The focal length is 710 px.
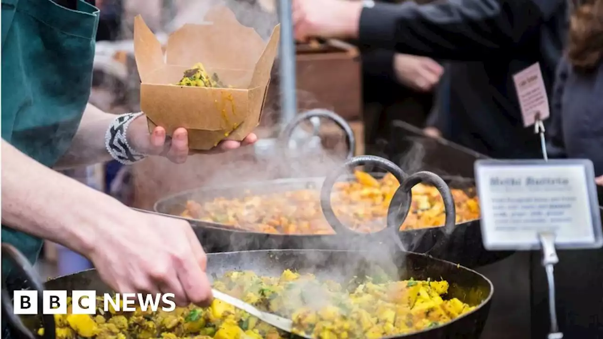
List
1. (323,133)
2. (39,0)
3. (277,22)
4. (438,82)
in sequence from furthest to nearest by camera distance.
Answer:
1. (438,82)
2. (323,133)
3. (277,22)
4. (39,0)

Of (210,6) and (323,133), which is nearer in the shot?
(210,6)

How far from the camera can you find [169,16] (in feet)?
7.43

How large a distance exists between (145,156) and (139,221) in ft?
1.84

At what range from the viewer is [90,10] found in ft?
4.25

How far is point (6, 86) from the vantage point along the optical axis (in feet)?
3.65

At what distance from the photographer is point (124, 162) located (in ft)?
4.95

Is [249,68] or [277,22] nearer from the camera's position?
[249,68]

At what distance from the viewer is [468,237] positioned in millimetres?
1366

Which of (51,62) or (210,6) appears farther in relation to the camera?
(210,6)

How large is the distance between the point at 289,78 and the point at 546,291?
4.30 feet

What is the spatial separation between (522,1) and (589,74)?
504 mm

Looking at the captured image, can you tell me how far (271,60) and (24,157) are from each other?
1.58 ft

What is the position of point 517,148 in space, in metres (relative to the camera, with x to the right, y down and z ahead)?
(0.79, -0.08, 2.59)

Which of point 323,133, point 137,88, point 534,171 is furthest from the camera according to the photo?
point 323,133

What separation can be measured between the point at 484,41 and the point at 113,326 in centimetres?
194

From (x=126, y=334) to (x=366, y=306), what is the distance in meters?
0.37

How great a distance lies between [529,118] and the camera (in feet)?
5.50

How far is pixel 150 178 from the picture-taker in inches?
85.7

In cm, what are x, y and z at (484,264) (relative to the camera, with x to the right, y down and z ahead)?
(37, 19, 141)

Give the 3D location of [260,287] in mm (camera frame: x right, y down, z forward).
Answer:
(-65, 188, 1118)

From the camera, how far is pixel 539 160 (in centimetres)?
91

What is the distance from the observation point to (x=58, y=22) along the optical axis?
4.09 ft
